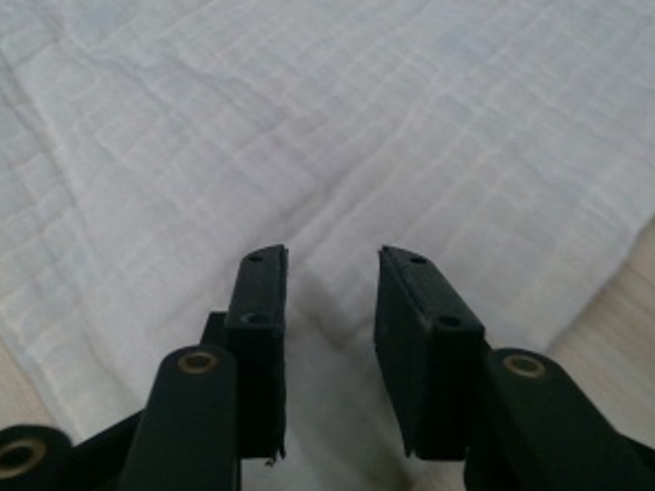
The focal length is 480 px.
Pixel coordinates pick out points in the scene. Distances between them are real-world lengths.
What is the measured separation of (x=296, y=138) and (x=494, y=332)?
7.3cm

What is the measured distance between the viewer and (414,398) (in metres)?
0.070

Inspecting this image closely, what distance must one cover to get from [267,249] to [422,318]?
0.035 m

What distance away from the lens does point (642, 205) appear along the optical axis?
0.134 meters

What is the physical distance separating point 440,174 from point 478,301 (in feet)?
0.121

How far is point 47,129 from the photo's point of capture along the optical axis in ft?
0.447

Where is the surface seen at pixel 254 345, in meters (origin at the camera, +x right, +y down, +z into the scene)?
(-0.010, 0.014, 0.068)

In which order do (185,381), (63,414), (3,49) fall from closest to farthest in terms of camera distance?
(185,381), (63,414), (3,49)

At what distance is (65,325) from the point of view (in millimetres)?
111

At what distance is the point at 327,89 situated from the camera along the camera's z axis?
14.7 cm

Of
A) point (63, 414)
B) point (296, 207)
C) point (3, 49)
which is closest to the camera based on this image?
point (63, 414)

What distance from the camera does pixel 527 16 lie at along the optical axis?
0.543 ft

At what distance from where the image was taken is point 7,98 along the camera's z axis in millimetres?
141

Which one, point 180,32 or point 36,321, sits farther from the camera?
point 180,32

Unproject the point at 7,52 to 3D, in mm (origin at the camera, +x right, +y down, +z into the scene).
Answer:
(-106, -64, 150)

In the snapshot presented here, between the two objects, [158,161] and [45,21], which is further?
[45,21]

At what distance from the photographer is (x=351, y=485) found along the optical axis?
0.100m

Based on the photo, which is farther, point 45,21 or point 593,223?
point 45,21

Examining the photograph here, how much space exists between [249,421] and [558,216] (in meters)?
0.099

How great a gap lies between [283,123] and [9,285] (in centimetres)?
8.5

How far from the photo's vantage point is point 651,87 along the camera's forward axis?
6.02 inches

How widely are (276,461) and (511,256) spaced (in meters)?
0.075

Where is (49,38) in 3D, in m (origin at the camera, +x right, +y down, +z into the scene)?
(-0.093, -0.069, 0.153)
